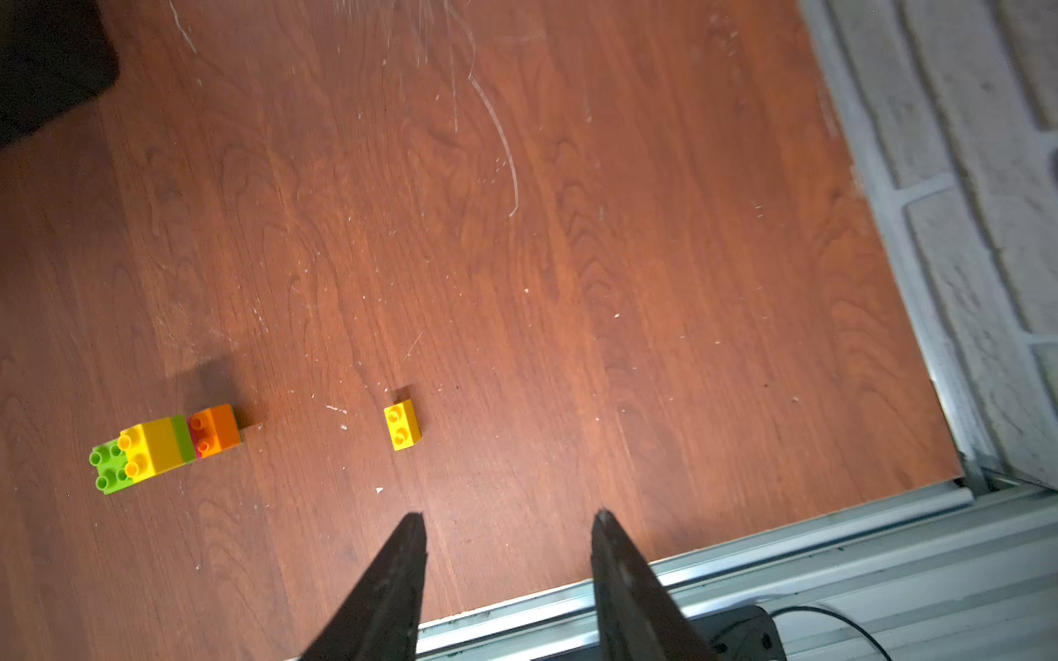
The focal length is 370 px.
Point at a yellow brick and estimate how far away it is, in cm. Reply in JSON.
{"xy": [402, 421], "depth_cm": 28.3}
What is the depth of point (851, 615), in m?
0.27
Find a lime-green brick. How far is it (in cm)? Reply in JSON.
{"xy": [108, 460], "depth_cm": 25.4}
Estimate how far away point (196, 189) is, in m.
0.32
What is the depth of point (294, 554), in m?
0.30
